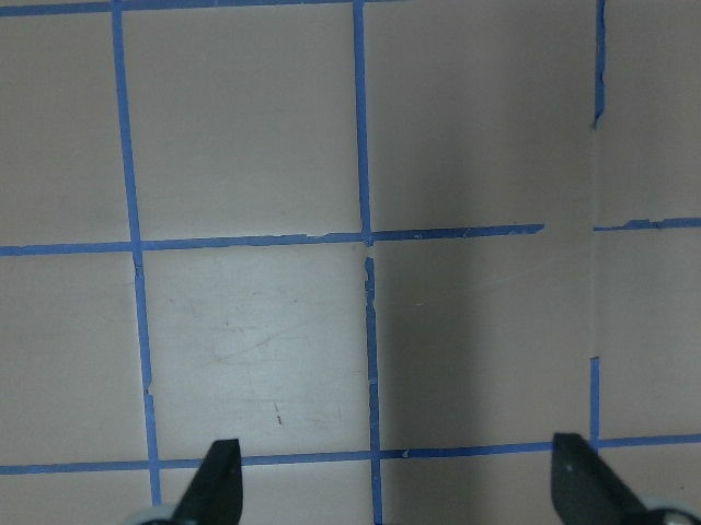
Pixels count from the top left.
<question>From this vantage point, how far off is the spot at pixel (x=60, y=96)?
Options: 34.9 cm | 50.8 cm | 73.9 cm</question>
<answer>50.8 cm</answer>
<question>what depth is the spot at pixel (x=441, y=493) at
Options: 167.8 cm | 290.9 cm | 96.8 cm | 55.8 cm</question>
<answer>55.8 cm</answer>
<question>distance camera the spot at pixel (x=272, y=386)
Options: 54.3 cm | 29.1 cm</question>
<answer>54.3 cm</answer>
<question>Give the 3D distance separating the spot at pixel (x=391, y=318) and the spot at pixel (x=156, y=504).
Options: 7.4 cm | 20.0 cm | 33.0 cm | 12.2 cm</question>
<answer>33.0 cm</answer>
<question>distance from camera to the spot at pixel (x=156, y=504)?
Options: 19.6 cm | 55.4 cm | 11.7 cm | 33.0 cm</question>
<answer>55.4 cm</answer>
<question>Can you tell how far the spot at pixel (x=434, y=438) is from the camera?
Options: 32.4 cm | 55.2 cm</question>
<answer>55.2 cm</answer>
